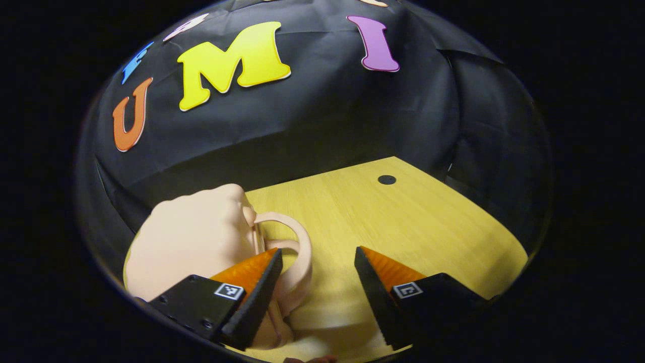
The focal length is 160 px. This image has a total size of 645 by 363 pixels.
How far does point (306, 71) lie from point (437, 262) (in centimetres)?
54.8

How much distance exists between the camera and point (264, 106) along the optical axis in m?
0.343

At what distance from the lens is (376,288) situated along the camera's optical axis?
0.256 feet

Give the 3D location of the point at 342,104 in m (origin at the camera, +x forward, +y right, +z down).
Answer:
(0.382, 0.058, -0.244)

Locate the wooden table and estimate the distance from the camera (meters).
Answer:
(403, 222), 0.276 meters

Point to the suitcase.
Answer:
(196,237)

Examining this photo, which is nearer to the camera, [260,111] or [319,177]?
[260,111]

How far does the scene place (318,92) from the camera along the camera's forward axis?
35.4cm

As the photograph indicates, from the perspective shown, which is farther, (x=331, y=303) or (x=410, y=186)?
(x=410, y=186)

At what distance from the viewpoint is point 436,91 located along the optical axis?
15.31 inches

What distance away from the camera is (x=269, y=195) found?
428 millimetres

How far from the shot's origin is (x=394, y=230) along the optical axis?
263mm

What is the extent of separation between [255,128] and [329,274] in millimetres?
400

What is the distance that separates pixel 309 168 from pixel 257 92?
28.8 cm

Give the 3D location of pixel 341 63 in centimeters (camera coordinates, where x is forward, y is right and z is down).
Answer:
(31.9, 5.6, -37.5)

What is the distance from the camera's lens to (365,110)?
402mm

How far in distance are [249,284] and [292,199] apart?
1.075 ft

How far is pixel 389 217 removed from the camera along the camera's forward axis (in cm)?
29.6

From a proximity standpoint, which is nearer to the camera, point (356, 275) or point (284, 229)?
point (356, 275)
